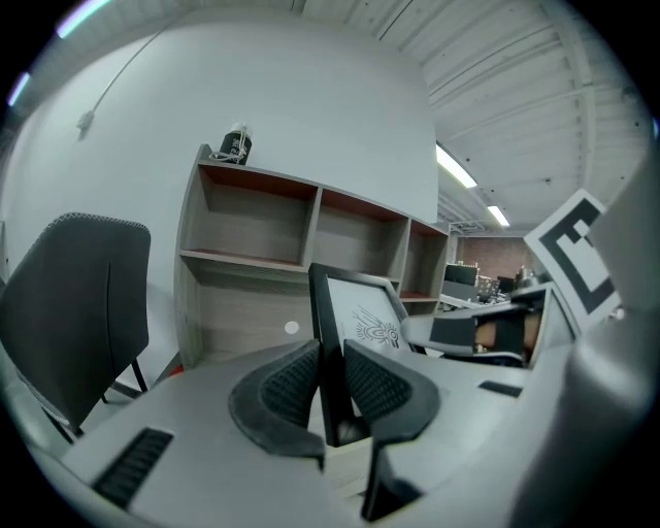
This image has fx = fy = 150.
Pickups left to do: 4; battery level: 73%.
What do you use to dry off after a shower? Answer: A towel
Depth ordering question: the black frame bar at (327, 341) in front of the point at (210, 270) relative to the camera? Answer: yep
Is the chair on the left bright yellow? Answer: No, it's dark.
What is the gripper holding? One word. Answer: Frame
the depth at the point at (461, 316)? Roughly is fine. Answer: 0.08 meters
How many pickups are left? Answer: 4 pickups
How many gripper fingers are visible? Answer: There are two gripper fingers.
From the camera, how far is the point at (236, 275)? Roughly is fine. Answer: 0.43 meters
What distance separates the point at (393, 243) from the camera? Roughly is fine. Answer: 0.52 meters
